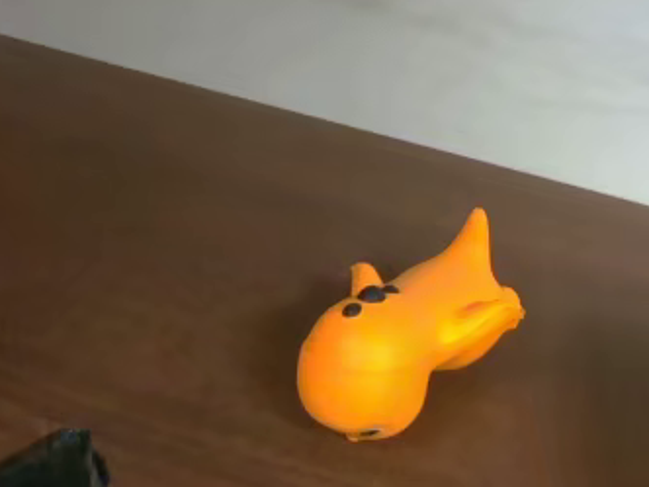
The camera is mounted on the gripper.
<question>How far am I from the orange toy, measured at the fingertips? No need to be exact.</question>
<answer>20 cm</answer>
